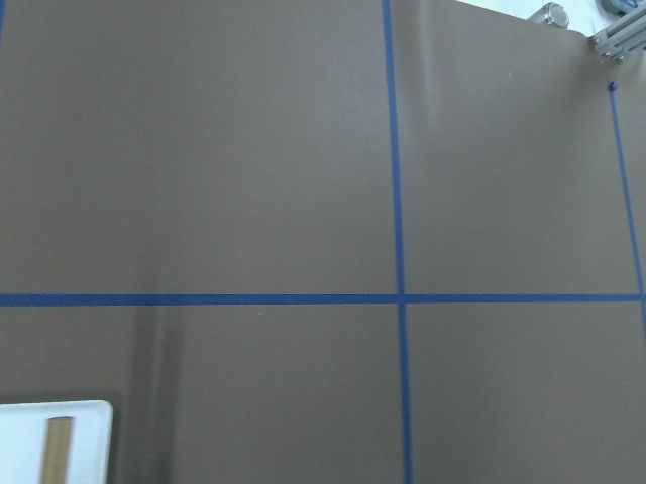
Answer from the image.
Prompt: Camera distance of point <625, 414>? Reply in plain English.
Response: Estimated at 613 mm.

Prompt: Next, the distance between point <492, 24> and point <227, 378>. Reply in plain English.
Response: I get 581 mm.

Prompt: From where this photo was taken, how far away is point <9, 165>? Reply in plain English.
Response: About 395 mm from the camera.

